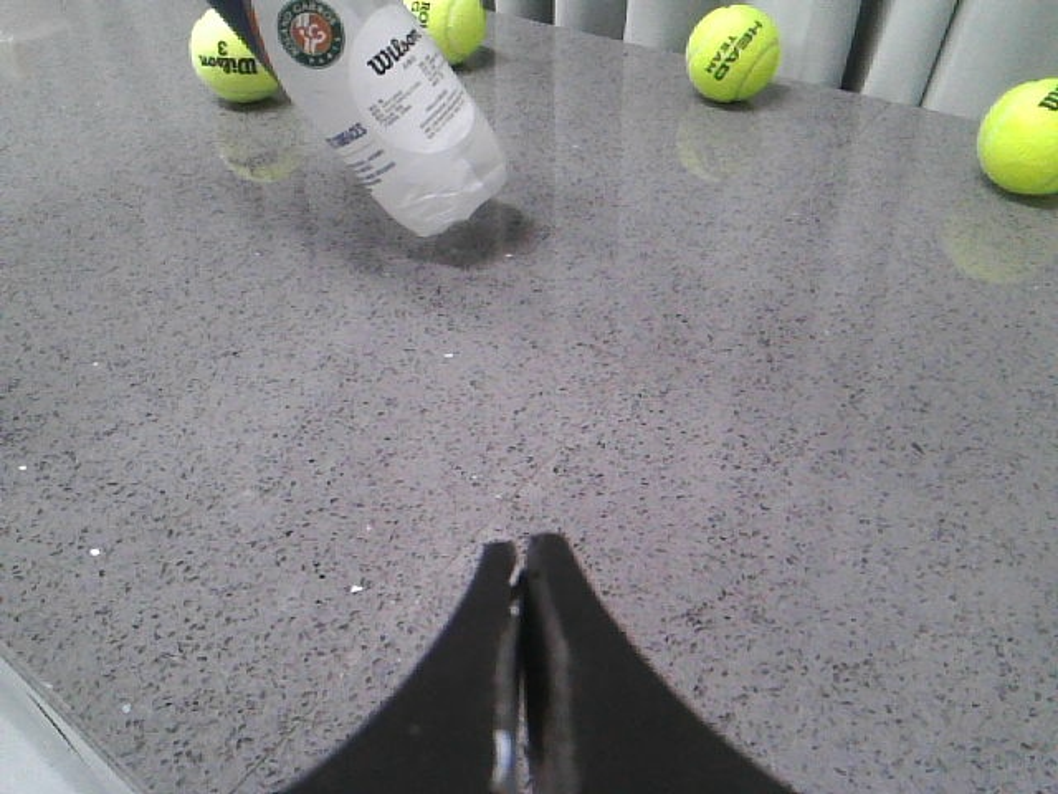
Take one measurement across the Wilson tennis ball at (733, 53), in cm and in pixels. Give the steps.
Real span: about 6.4 cm
Edges: (686, 53), (779, 53)
Span in pixels = 779 - 686 = 93 px
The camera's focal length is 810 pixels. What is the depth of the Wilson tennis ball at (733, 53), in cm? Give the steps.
Depth = focal length * real span / span in pixels = 810 * 6.4 / 93 = 55.7 cm
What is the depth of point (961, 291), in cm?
43.1
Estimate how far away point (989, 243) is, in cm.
46.6
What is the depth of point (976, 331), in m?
0.405
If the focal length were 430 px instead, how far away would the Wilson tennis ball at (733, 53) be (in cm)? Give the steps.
Depth = focal length * real span / span in pixels = 430 * 6.4 / 93 = 29.6 cm
